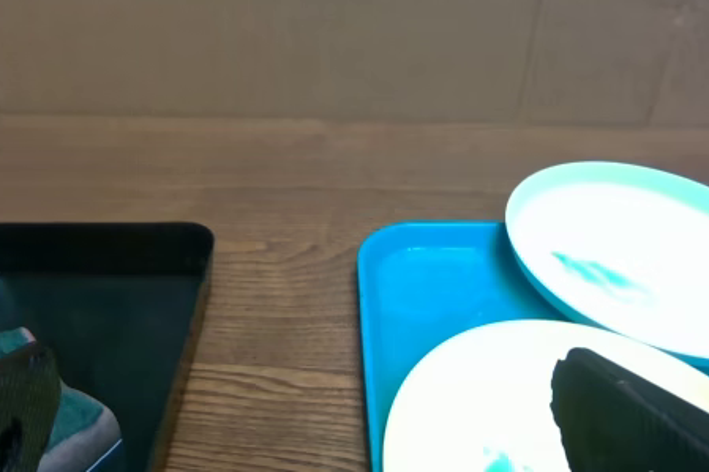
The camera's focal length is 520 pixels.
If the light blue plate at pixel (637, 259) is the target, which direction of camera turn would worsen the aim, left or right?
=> Left.
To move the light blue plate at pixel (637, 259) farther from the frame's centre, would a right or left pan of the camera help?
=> Left.
